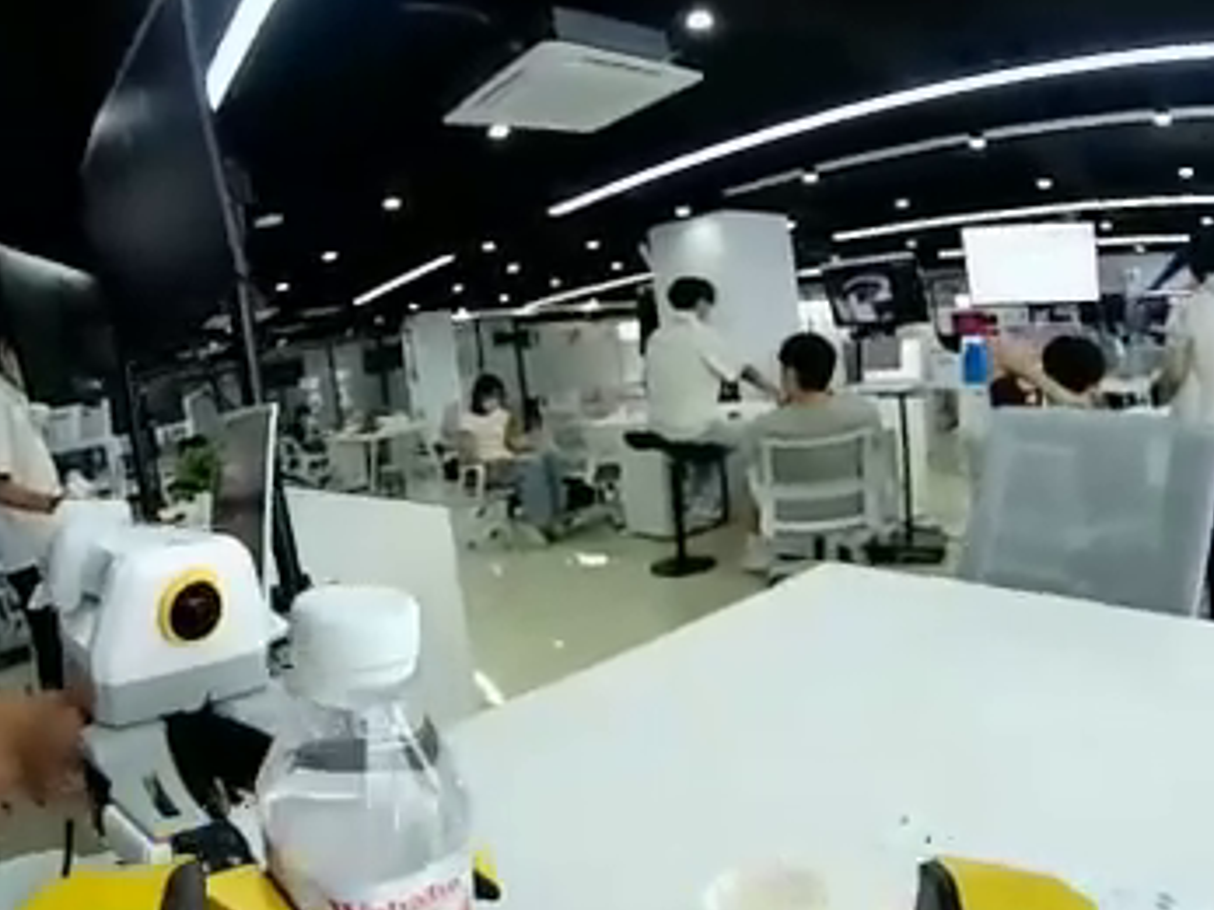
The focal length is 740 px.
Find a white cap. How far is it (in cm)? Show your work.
Location: (355, 635)
Edges: (355, 586), (355, 691)
Span in the image = 691 − 586 = 105 px
True span ≈ 2.5 cm
Depth = focal length × true span / span in the image = 740 × 2.5 / 105 = 17.6 cm
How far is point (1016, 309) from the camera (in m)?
2.823
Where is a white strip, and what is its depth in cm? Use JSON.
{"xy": [687, 162], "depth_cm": 478.6}
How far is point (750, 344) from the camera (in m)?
5.669
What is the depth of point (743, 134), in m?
4.301
